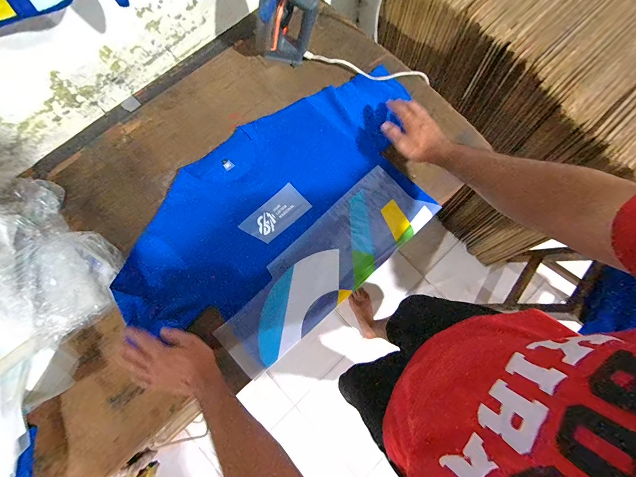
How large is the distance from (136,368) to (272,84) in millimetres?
639

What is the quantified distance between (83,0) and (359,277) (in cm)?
68.4

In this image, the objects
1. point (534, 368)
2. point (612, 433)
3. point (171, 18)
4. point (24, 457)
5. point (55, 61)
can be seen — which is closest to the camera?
point (612, 433)

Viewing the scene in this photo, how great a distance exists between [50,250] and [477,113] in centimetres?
109.5

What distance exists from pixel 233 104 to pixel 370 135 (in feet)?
1.045

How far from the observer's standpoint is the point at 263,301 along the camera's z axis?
0.562 metres

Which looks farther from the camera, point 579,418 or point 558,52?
point 558,52

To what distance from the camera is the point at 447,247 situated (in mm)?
1367

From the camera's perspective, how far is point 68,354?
1.774ft

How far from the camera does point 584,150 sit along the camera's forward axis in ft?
2.118

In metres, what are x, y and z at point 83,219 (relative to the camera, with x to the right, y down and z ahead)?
(-0.477, -0.039, 0.591)

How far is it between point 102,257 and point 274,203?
0.349 m

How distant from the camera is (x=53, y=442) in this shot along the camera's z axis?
1.668ft

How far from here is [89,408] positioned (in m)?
0.515

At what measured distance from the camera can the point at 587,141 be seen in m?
0.632

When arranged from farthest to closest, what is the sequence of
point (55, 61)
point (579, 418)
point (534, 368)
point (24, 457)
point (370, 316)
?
1. point (370, 316)
2. point (55, 61)
3. point (24, 457)
4. point (534, 368)
5. point (579, 418)

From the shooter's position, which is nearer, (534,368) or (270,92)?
(534,368)

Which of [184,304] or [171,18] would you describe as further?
[171,18]

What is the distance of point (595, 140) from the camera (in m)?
0.627

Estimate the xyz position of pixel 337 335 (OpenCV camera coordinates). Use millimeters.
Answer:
(91, 441, 1316)

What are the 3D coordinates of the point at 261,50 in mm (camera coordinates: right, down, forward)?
(-134, -448, 691)

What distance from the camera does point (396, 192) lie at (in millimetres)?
609

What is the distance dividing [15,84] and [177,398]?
0.637m
